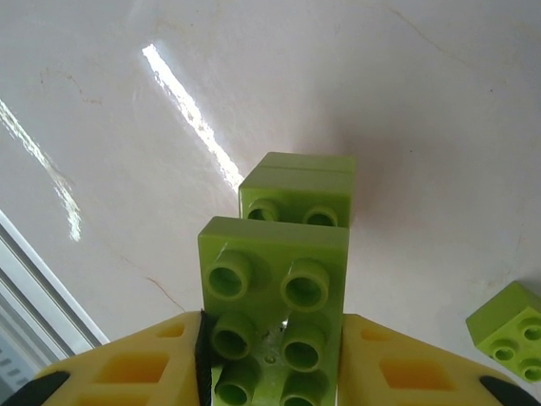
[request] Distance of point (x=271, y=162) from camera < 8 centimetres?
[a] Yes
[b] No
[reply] b
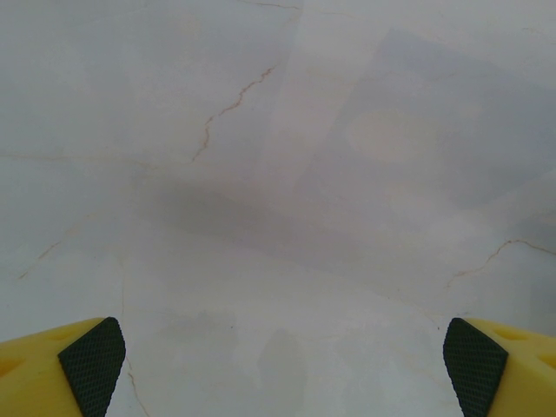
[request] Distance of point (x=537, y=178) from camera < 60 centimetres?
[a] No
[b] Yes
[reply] b
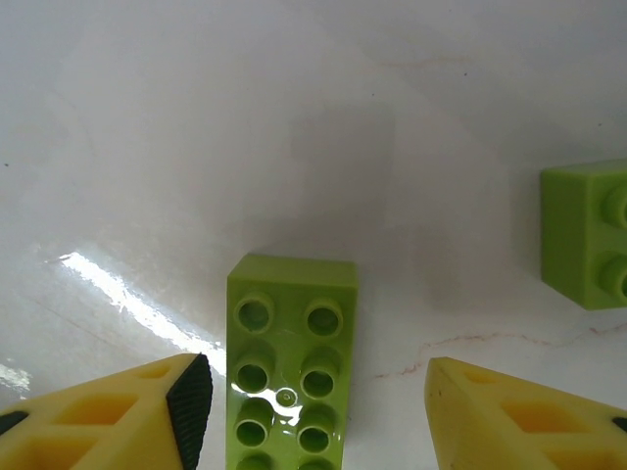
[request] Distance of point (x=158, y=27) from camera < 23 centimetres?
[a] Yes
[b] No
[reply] a
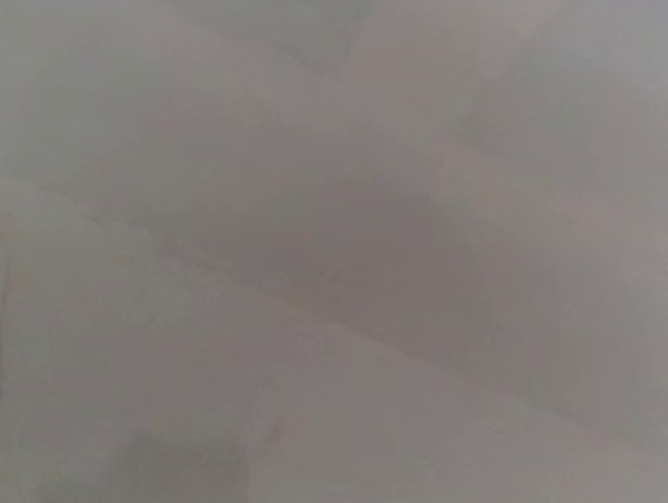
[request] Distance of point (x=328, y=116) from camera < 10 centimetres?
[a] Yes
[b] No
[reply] b
